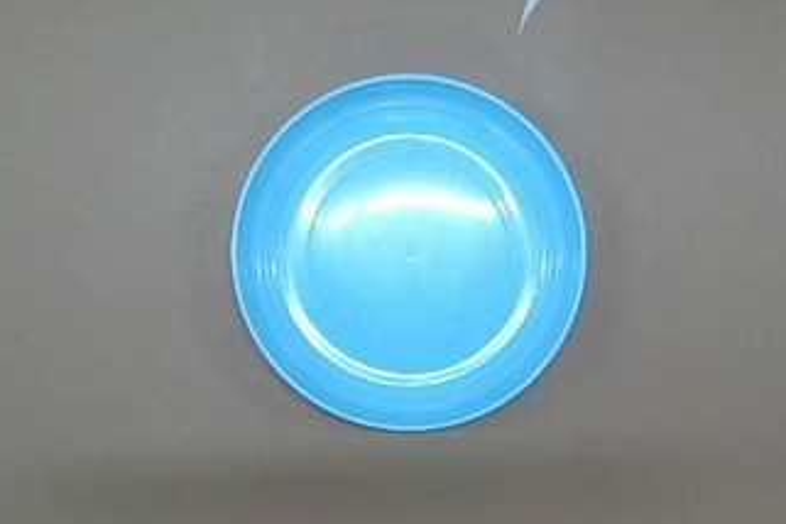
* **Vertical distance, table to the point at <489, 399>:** 1.9 centimeters.
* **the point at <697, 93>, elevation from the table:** 0.0 centimeters.
